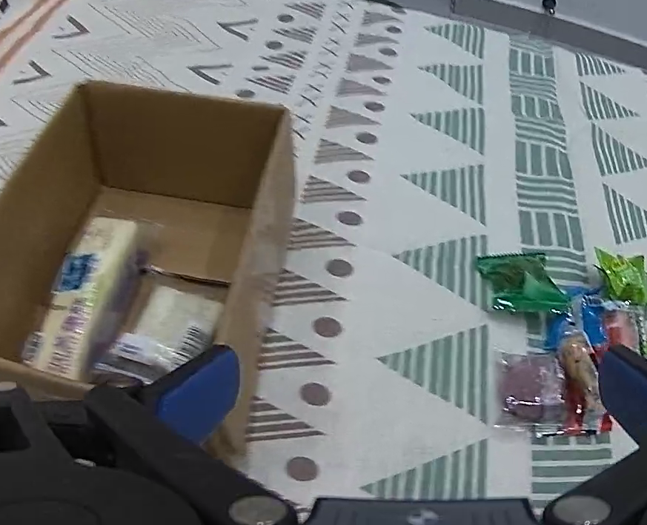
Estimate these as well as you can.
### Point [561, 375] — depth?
31.8 centimeters

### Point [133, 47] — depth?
53.4 centimeters

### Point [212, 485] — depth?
7.0 centimeters

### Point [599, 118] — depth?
51.6 centimeters

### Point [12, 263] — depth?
29.4 centimeters

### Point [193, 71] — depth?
52.1 centimeters

